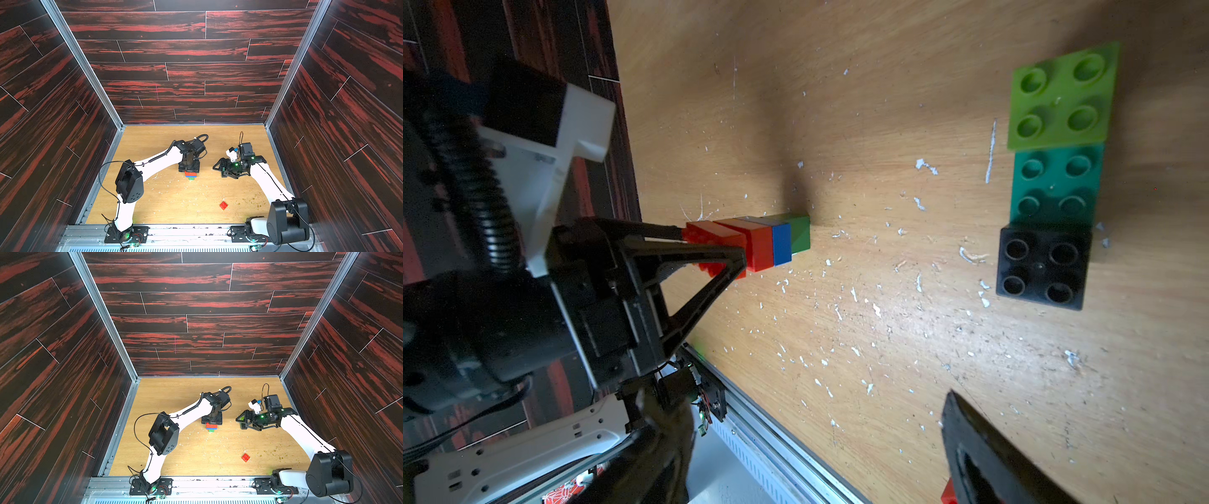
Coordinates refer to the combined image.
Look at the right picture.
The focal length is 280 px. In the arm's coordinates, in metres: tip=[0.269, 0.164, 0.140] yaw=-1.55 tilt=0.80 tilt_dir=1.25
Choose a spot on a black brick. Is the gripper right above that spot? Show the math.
Black brick: pixel (1041, 263)
Spot straight below the gripper: (952, 297)
Gap right in the image ≈ 0.046 m
Gap up in the image ≈ 0.038 m
Image right, in the arm's axes = (cos(yaw), sin(yaw)) = (cos(-1.55), sin(-1.55)) = (0.021, -1.000)
Image up, in the arm's axes = (-sin(yaw), cos(yaw)) = (1.000, 0.021)
Move = gap right × image right + gap up × image up = 0.046 × (0.021, -1.000) + 0.038 × (1.000, 0.021) = (0.039, -0.045) m
New position = tip + move = (0.269, 0.164) + (0.039, -0.045) = (0.308, 0.119) m
Length of the move = √(0.039² + (-0.045)²) = 0.060 m
Lined up (within 0.02 m)? 0.060 ≥ 0.02, so no
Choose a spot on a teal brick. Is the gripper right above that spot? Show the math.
Teal brick: pixel (1055, 184)
Spot straight below the gripper: (952, 297)
Gap right in the image ≈ 0.044 m
Gap up in the image ≈ 0.070 m
Image right, in the arm's axes = (cos(yaw), sin(yaw)) = (cos(-1.55), sin(-1.55)) = (0.021, -1.000)
Image up, in the arm's axes = (-sin(yaw), cos(yaw)) = (1.000, 0.021)
Move = gap right × image right + gap up × image up = 0.044 × (0.021, -1.000) + 0.070 × (1.000, 0.021) = (0.071, -0.043) m
New position = tip + move = (0.269, 0.164) + (0.071, -0.043) = (0.340, 0.121) m
Length of the move = √(0.071² + (-0.043)²) = 0.083 m
Lined up (within 0.02 m)? 0.083 ≥ 0.02, so no
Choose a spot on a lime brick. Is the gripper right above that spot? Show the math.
Lime brick: pixel (1062, 97)
Spot straight below the gripper: (952, 297)
Gap right in the image ≈ 0.043 m
Gap up in the image ≈ 0.100 m
Image right, in the arm's axes = (cos(yaw), sin(yaw)) = (cos(-1.55), sin(-1.55)) = (0.021, -1.000)
Image up, in the arm's axes = (-sin(yaw), cos(yaw)) = (1.000, 0.021)
Move = gap right × image right + gap up × image up = 0.043 × (0.021, -1.000) + 0.100 × (1.000, 0.021) = (0.101, -0.041) m
New position = tip + move = (0.269, 0.164) + (0.101, -0.041) = (0.370, 0.123) m
Length of the move = √(0.101² + (-0.041)²) = 0.109 m
Lined up (within 0.02 m)? 0.109 ≥ 0.02, so no
